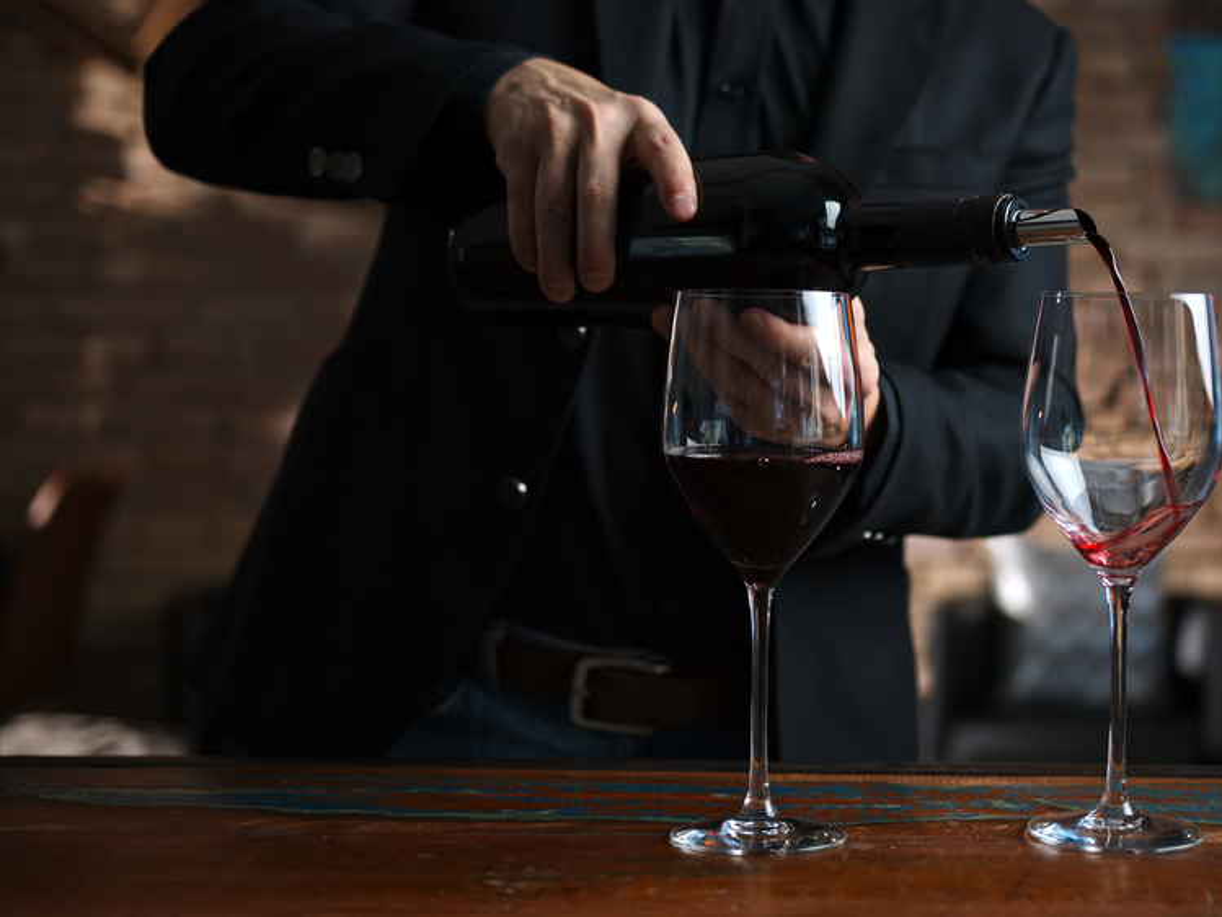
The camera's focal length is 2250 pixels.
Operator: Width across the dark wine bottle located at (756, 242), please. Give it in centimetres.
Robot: 6.0 centimetres
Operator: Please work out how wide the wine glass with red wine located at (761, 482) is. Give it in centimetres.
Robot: 7.5 centimetres
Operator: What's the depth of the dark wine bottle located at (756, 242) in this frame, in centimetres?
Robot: 105.8 centimetres
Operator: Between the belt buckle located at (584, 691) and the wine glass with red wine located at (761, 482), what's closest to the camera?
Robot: The wine glass with red wine
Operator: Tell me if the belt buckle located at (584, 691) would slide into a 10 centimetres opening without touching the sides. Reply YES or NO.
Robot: YES
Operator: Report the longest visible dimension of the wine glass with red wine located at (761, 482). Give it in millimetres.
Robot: 233 millimetres
